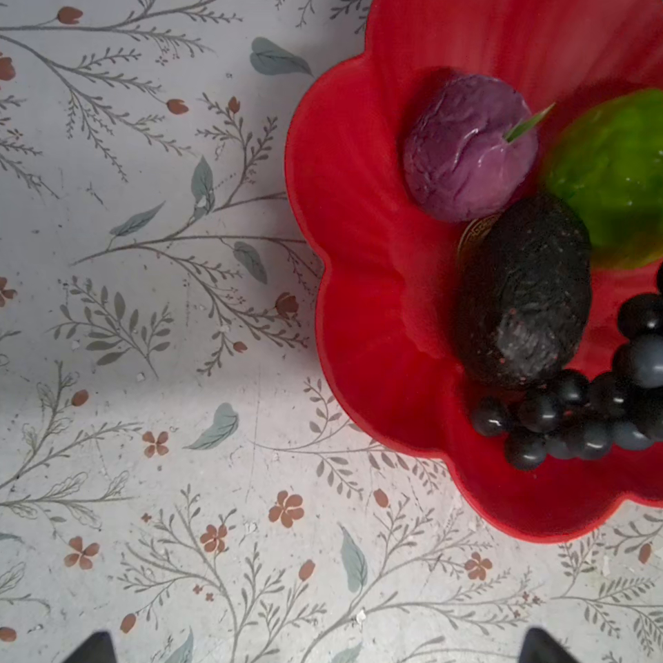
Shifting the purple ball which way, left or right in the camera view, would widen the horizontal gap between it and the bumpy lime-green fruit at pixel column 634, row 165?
Left.

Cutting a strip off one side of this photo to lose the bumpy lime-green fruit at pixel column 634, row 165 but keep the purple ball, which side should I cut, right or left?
Right.

